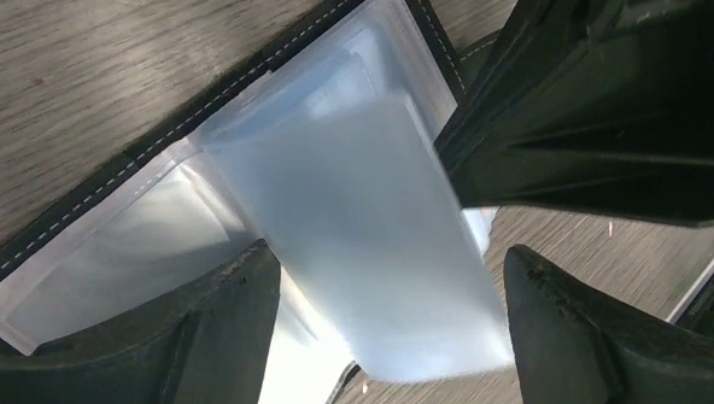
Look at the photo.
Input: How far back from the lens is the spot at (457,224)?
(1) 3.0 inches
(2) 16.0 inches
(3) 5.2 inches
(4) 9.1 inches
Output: 3
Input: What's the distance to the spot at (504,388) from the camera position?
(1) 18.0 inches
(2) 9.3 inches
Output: 2
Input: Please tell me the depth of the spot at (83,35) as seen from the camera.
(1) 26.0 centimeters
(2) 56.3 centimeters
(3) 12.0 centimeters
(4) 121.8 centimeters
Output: 3
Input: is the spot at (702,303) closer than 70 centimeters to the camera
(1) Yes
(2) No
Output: 1
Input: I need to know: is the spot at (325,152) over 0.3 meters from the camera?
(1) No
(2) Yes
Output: 1
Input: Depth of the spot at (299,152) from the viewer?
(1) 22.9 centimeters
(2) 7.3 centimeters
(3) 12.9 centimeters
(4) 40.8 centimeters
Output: 3
